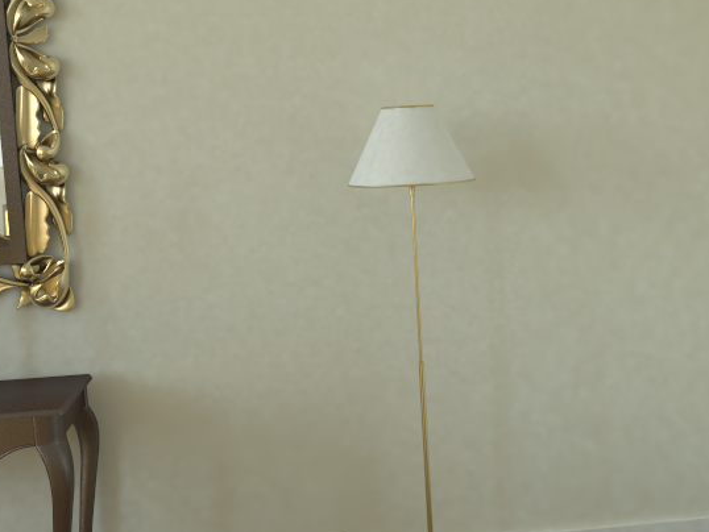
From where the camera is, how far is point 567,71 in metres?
3.77

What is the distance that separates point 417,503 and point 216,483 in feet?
2.17

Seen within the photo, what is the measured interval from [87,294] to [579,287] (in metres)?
1.59

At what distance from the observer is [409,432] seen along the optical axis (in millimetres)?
3877

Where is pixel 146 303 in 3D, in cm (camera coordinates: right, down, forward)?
(-66, 12, 378)

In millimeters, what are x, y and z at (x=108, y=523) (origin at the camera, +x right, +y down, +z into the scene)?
(-790, 831, 3853)

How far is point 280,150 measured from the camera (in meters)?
3.75

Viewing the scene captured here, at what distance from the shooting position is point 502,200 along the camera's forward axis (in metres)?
3.81

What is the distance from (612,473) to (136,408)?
160cm

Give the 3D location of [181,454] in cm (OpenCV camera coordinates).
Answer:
(-56, 61, 384)

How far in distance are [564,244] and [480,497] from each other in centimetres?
90

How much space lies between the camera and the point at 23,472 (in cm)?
382

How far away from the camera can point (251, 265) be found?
149 inches

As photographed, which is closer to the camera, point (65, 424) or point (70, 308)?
point (65, 424)

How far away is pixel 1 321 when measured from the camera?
148 inches

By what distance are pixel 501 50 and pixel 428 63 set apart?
0.24 m

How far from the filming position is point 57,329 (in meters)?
3.77

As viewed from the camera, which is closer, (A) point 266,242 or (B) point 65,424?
(B) point 65,424

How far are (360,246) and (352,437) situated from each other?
24.9 inches

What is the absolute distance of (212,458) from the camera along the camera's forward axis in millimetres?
3851

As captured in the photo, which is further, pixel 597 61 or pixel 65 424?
pixel 597 61
